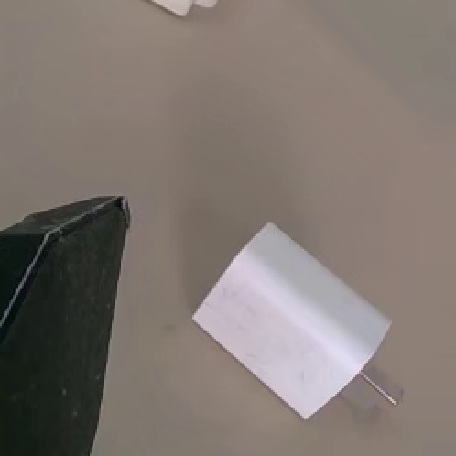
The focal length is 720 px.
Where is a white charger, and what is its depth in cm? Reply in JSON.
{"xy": [292, 321], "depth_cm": 21.5}
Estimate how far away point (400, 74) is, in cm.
38.5
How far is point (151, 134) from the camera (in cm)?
28.7
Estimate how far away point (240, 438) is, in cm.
22.2
